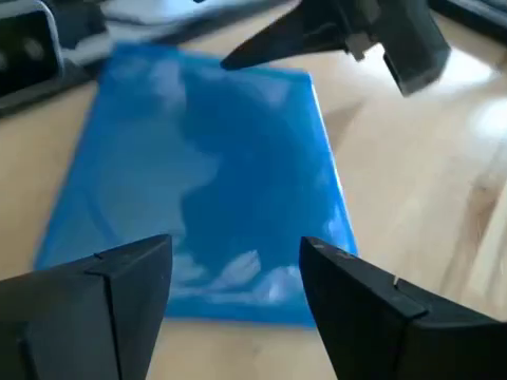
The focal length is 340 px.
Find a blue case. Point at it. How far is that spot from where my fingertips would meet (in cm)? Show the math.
Where the fingertips would meet: pixel (240, 250), depth ≈ 10.9 cm
Blue case: pixel (202, 216), depth ≈ 16.2 cm
Ahead = object depth - fingertip depth = 16.2 - 10.9 = 5.3 cm
Right of the fingertips ≈ -1.3 cm
Down from the fingertips ≈ -0.7 cm
Distance = √(ahead² + right² + down²) = √(5.3² + (-1.3)² + (-0.7)²) = 5.5 cm
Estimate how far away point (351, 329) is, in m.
0.076
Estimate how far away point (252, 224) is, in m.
0.164
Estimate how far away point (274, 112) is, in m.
0.219
